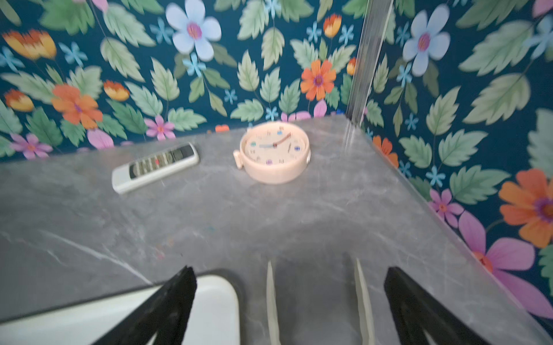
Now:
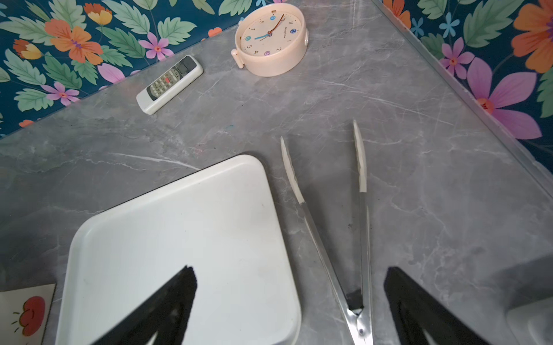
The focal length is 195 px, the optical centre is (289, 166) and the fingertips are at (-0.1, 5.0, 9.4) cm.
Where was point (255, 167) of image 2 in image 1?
[226, 297]
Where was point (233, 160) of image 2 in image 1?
[200, 281]
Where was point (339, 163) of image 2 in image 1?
[335, 314]
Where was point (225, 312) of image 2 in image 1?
out of view
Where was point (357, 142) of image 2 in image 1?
[361, 287]
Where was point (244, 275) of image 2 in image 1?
out of view
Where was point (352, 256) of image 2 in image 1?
out of view
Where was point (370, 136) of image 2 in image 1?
[373, 280]
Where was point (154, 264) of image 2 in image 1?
out of view
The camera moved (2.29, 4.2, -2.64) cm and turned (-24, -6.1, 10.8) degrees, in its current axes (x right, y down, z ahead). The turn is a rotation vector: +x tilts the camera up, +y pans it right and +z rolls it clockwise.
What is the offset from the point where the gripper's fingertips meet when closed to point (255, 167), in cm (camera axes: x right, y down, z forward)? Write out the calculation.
Match in image 1: (226, 297)
Lens distortion: small, but non-square pixels can throw off triangulation
Depth by eye ≈ 27.5 cm
Right of the camera = (x - centre x) × depth / focal length = (255 - 289) × 27.5 / 195 = -4.8 cm
Down from the camera = (y - centre y) × depth / focal length = (167 - 166) × 27.5 / 195 = 0.1 cm
Offset = (right, down, depth) - fingertips = (-4.8, 0.1, 27.5) - (-0.1, 5.0, 9.4) = (-4.7, -4.9, 18.1) cm
Is that point where the fingertips would close? no
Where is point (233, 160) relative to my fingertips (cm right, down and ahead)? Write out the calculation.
Match in image 1: (200, 281)
Lens distortion: small, but non-square pixels can throw off triangulation
Depth by eye ≈ 28.0 cm
Right of the camera = (x - centre x) × depth / focal length = (233 - 289) × 28.0 / 195 = -8.0 cm
Down from the camera = (y - centre y) × depth / focal length = (160 - 166) × 28.0 / 195 = -0.9 cm
Offset = (right, down, depth) - fingertips = (-8.0, -0.9, 28.0) - (-0.1, 5.0, 9.4) = (-7.9, -5.9, 18.6) cm
Is that point where the fingertips would close? no
